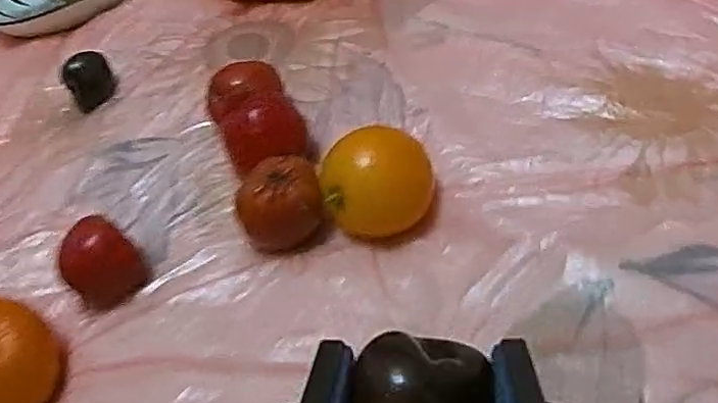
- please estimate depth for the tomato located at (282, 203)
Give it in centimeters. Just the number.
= 20.4
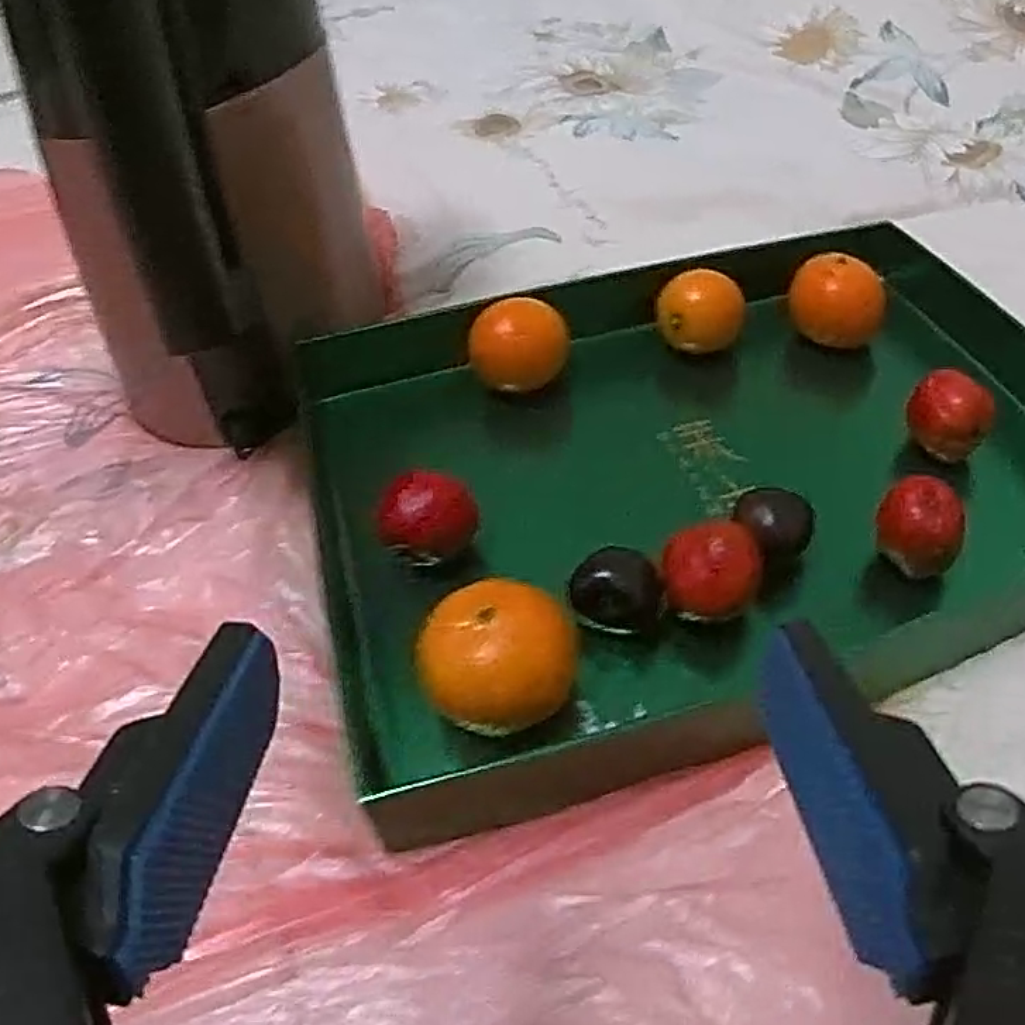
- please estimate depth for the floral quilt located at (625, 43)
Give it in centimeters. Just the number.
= 69.3
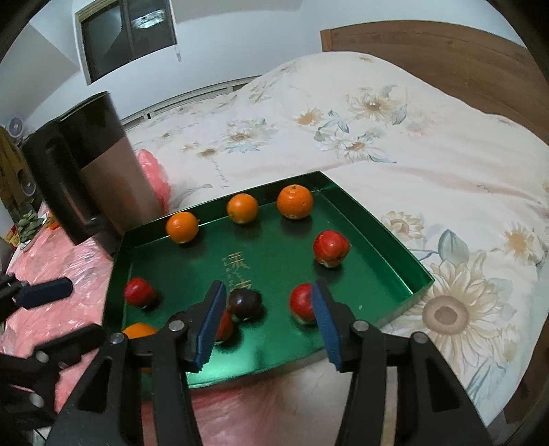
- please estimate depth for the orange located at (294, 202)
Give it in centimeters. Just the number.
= 24.7
